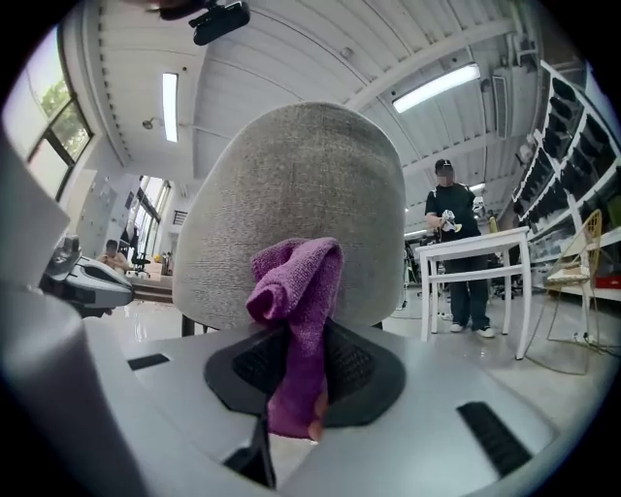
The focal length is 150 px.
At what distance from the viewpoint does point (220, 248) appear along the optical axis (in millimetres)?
134

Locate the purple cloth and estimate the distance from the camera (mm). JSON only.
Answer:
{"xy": [296, 312], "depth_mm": 87}

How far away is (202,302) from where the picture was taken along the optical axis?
0.443 feet

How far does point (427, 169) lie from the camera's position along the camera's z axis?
2411 millimetres

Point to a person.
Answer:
[456, 215]

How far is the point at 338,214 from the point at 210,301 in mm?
163

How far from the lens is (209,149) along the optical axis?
2270 mm

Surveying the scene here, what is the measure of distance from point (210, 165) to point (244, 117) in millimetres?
1567

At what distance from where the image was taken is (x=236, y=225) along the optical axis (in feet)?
0.436

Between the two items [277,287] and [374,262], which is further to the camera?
[374,262]

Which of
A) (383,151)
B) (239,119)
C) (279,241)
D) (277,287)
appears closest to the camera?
(277,287)

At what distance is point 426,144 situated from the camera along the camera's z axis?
1.976 metres

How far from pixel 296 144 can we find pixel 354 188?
7.7cm

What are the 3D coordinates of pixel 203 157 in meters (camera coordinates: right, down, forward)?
(-2.305, -1.891, 2.452)

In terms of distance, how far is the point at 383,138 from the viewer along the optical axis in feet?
0.547

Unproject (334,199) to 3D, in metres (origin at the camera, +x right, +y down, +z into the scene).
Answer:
(0.024, -0.046, 0.140)

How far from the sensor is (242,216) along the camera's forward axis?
0.435 feet

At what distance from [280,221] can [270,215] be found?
12mm

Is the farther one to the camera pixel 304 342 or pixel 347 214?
pixel 347 214
